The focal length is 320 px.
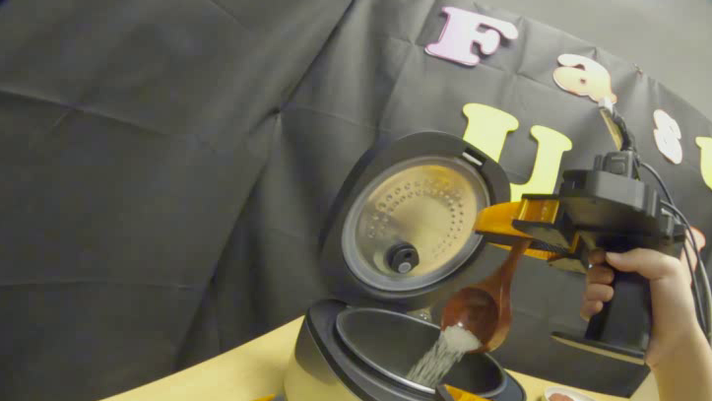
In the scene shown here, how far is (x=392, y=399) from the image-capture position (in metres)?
0.19

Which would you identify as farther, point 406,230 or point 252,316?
point 252,316

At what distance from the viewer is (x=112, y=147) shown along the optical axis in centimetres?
47.4

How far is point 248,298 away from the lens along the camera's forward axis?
2.834 ft

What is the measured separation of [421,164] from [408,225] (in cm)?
9.8

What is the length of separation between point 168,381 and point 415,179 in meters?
0.41

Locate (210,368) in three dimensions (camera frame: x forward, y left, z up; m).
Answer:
(0.336, 0.203, -0.252)

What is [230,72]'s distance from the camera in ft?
2.31

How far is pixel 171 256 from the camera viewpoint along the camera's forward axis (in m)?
0.64

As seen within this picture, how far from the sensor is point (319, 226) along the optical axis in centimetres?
90.1

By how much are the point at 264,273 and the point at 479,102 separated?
90.8cm

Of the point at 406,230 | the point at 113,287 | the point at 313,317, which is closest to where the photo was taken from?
the point at 313,317

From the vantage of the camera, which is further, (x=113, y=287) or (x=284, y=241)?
(x=284, y=241)

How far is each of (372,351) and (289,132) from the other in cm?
76.7

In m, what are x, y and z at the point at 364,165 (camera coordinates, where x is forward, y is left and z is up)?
(0.341, -0.010, 0.044)

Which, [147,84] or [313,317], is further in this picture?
[147,84]

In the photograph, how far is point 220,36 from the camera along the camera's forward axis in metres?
0.64

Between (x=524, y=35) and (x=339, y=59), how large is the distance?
737 mm

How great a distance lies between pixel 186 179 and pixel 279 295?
1.517ft

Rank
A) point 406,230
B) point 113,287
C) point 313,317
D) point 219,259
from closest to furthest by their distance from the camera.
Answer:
1. point 313,317
2. point 406,230
3. point 113,287
4. point 219,259

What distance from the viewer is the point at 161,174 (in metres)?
0.59

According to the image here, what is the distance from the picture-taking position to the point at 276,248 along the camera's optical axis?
883mm

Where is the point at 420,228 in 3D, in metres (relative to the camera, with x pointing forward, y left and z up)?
(0.418, -0.088, -0.041)
